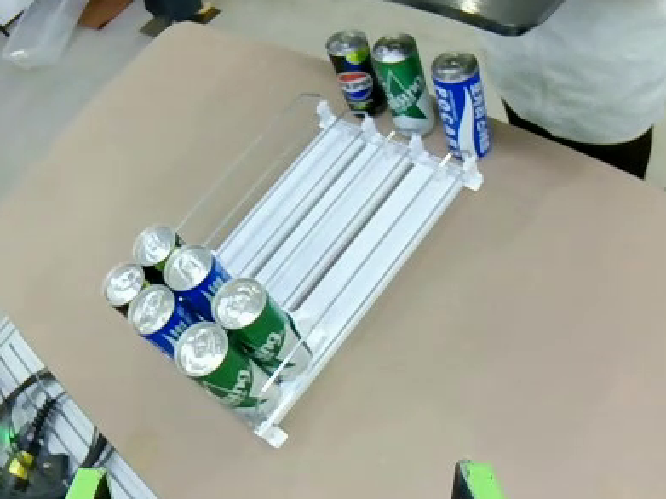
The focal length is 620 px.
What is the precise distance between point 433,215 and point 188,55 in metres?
0.584

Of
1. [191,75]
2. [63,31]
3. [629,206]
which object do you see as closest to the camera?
[629,206]

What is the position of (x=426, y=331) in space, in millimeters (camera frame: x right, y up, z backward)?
(96, -83, -628)

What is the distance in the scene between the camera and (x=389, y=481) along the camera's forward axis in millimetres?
556

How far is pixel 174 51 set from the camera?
105.8 centimetres

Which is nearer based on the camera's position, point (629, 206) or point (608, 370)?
point (608, 370)

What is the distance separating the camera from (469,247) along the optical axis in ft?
2.184

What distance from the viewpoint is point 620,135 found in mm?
863

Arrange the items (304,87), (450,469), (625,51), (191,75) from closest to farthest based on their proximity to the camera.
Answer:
(450,469) → (625,51) → (304,87) → (191,75)

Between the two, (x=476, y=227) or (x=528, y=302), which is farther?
(x=476, y=227)

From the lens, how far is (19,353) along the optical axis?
0.976 metres

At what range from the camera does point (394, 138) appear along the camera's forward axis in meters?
0.773

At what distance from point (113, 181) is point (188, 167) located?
0.446 feet

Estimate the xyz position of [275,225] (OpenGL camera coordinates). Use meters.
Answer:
(-0.070, 0.029, -0.754)

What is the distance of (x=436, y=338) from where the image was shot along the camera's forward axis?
0.621 metres

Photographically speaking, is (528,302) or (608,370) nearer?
(608,370)

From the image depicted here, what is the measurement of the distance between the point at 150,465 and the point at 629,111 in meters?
0.784

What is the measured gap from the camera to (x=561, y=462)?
51.7 centimetres

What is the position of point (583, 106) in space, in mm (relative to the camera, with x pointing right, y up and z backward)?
(358, 206, -824)

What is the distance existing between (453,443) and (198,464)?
0.884 ft

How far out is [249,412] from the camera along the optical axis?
0.596 meters

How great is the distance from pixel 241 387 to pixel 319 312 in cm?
14.7

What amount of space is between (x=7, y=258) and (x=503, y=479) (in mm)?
802
